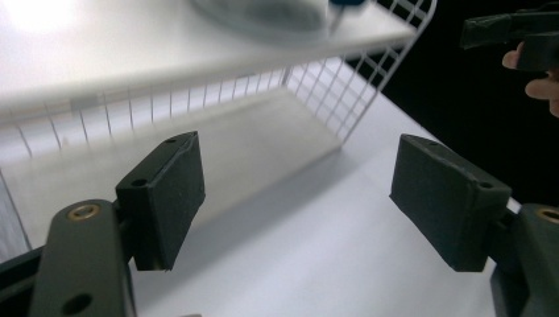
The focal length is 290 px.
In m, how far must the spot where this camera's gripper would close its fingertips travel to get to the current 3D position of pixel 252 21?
0.12

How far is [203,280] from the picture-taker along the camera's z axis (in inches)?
10.90

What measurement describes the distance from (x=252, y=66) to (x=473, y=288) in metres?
0.41

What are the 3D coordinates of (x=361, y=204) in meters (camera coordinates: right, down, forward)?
(0.117, 0.064, 0.407)

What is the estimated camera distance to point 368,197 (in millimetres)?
420

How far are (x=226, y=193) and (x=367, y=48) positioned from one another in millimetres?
212

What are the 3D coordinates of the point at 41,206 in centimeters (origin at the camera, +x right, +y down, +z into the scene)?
(-21.9, 4.4, 26.1)

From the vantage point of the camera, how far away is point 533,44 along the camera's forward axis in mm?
183

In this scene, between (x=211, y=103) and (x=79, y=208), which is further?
(x=211, y=103)

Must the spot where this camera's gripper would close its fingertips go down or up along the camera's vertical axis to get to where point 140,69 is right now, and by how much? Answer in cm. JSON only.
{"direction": "up", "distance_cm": 3.8}

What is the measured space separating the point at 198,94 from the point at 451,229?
0.41 metres

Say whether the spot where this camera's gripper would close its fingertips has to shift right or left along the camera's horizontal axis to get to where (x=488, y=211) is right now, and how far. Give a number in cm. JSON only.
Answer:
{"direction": "right", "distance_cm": 4.8}

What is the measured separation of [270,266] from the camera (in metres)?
0.31

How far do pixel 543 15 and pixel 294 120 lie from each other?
0.974 ft

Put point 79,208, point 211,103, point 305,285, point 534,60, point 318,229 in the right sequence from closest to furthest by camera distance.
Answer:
point 79,208, point 534,60, point 305,285, point 318,229, point 211,103

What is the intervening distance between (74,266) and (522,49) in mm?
257

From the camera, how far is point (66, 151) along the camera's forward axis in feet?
0.99

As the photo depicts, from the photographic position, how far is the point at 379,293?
326 mm

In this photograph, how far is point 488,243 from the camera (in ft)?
0.24

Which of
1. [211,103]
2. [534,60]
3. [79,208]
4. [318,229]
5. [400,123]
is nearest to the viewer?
[79,208]

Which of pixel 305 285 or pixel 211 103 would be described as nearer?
pixel 305 285

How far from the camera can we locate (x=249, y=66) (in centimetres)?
17.6

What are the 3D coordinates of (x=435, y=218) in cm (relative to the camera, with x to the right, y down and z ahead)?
(4.6, 1.8, 8.5)

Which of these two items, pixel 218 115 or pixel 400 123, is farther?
pixel 400 123

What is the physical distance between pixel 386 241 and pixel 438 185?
32.6 cm

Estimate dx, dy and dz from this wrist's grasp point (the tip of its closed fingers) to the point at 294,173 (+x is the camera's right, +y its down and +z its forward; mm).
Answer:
(16, 26, 294)

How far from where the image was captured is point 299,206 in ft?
1.22
